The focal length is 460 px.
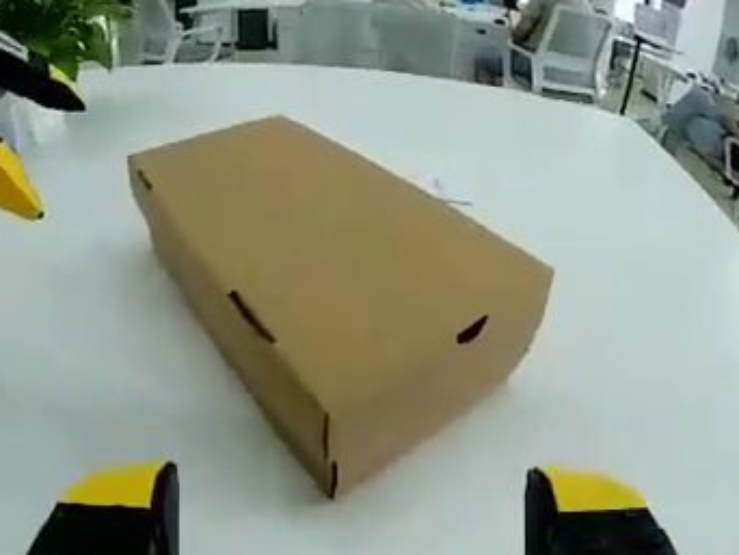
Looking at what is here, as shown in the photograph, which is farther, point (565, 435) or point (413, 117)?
point (413, 117)

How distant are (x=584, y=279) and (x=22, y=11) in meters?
0.813

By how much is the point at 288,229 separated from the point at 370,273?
2.33 inches

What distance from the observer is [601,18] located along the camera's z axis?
2038 mm

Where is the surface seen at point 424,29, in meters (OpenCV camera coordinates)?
(0.162, -0.678, 1.114)

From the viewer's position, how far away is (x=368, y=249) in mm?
244

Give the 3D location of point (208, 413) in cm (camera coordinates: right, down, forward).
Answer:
(-9.8, 8.4, 26.0)

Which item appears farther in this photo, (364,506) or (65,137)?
(65,137)

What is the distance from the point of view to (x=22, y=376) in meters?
0.255

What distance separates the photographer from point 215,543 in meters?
0.195

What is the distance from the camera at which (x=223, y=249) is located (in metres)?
0.236

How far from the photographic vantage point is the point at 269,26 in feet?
14.405

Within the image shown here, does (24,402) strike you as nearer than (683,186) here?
Yes

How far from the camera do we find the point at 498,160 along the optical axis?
603 mm

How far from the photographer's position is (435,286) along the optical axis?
223 millimetres

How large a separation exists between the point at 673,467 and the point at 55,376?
433 millimetres

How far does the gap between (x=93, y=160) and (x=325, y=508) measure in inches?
22.16
